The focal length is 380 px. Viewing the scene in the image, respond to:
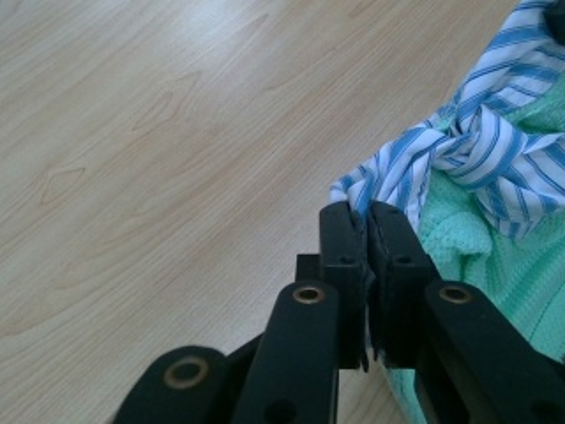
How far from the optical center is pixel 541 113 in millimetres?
111

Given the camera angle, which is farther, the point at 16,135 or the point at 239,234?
the point at 16,135

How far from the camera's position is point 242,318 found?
19.7 centimetres

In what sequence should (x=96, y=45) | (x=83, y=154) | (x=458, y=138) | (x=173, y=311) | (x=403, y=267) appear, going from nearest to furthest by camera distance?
(x=403, y=267)
(x=458, y=138)
(x=173, y=311)
(x=83, y=154)
(x=96, y=45)

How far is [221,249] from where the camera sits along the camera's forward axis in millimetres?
214

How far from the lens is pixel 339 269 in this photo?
75 millimetres

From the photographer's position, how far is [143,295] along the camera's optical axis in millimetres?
208

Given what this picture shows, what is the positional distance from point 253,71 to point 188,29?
0.068 m

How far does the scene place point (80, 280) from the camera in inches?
8.50

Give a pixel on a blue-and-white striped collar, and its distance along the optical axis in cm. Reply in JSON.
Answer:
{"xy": [482, 151], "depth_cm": 9.6}

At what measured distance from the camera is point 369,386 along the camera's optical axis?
176 mm

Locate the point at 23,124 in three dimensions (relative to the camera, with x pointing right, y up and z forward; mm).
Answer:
(-169, 58, 267)

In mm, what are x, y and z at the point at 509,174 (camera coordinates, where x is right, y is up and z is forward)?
(65, 11, 103)

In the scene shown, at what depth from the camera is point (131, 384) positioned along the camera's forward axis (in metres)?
0.190

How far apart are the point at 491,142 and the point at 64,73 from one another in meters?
0.292

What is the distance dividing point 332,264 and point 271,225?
0.467 feet

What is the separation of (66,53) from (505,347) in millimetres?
334

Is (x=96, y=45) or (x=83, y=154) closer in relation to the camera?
(x=83, y=154)
